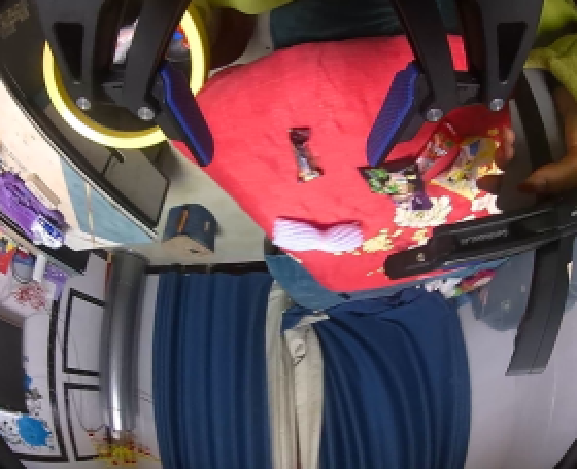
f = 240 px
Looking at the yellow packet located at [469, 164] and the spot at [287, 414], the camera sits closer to the yellow packet located at [469, 164].
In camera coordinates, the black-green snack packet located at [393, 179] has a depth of 26 centimetres.
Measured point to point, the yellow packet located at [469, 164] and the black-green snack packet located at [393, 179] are 10 centimetres apart.
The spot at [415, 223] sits 40 centimetres from the camera.
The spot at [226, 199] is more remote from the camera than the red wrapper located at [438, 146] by 110 centimetres.
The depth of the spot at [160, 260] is 214 centimetres.
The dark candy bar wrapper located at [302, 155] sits 23 centimetres from the camera.
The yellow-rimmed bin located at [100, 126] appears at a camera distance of 27 centimetres.
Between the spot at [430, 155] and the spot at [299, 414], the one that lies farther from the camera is the spot at [299, 414].
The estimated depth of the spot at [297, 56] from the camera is 18 centimetres.
